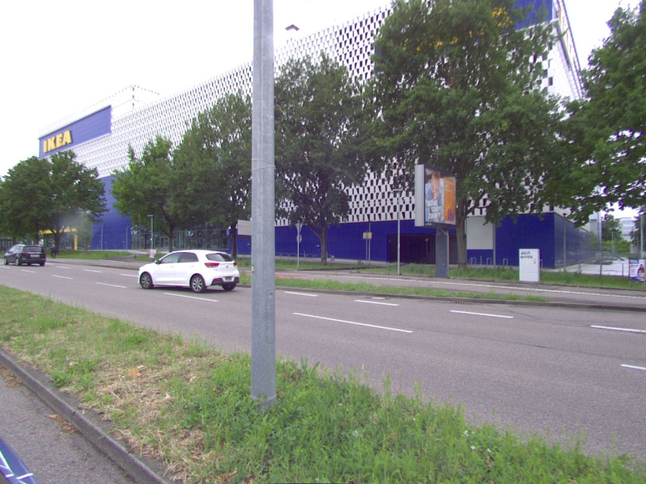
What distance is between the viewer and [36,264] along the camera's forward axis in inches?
1192

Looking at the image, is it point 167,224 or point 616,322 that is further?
point 167,224

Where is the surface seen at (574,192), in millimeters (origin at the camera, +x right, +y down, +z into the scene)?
(13209, -2518, 21569)

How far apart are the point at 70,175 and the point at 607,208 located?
62.2 m

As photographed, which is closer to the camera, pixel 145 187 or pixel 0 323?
pixel 0 323

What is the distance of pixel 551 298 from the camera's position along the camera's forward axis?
485 inches

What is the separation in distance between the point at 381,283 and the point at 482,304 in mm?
6078

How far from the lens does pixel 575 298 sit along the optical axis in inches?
515

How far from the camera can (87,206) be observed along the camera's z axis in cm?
5866

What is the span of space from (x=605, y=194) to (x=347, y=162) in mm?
15633

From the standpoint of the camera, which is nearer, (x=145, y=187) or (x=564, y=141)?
(x=564, y=141)

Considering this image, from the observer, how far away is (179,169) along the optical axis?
37131 mm

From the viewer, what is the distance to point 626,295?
14622mm

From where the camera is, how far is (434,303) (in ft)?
39.5

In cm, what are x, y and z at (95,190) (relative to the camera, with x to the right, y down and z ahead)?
(-3389, -751, 5905)

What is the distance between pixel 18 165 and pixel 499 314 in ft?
225

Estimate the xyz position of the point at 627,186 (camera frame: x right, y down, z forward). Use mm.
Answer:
(15629, -2782, 21148)

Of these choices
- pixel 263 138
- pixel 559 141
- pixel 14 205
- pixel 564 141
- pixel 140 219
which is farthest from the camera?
pixel 14 205

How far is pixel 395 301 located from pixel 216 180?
30.5 metres

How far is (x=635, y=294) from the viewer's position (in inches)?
587

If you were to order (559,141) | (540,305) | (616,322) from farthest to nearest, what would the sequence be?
(559,141) → (540,305) → (616,322)

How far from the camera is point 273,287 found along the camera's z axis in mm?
15490

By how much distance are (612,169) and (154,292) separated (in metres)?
20.3
